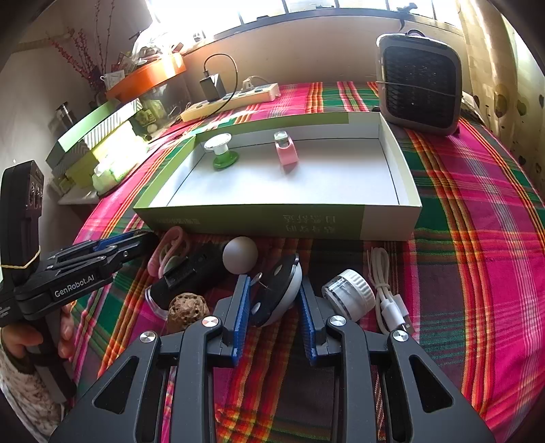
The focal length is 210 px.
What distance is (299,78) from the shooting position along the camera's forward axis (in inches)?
19.19

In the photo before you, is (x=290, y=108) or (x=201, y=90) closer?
(x=290, y=108)

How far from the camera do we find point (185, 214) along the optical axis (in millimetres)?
160

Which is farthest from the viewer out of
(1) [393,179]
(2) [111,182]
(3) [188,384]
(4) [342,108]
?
(2) [111,182]

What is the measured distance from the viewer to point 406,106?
18.9cm

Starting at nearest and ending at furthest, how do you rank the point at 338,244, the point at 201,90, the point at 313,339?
the point at 313,339 → the point at 338,244 → the point at 201,90

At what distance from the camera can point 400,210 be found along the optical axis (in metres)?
0.106

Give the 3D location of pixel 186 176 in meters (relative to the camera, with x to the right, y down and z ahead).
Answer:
(-0.109, -0.067, 0.252)

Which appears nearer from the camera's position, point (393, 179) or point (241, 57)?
point (393, 179)

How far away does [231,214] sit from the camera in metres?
0.146

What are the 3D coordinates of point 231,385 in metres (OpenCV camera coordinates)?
(-0.024, 0.094, 0.098)

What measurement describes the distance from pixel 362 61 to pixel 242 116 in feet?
1.257

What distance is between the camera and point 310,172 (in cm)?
19.6

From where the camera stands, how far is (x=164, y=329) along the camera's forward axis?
0.429 feet

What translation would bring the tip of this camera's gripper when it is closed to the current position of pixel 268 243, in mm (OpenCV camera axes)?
(-3, -25, 29)

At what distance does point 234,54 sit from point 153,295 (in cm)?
67.1

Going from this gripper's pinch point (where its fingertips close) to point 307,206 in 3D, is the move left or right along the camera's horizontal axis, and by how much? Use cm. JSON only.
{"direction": "right", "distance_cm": 2.0}

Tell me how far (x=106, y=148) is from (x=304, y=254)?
0.531 m

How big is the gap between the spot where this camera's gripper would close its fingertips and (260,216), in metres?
0.047

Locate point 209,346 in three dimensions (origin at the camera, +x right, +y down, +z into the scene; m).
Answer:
(-0.023, 0.045, 0.069)

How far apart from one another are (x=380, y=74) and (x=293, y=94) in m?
0.249

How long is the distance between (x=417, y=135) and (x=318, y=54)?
419 mm

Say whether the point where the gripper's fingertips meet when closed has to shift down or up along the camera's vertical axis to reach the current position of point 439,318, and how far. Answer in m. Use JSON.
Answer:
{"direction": "down", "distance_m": 0.018}

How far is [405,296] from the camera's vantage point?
0.106 m

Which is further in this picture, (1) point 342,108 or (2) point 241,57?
(2) point 241,57

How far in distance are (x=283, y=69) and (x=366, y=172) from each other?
19.99 inches

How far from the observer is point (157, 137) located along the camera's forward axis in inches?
18.43
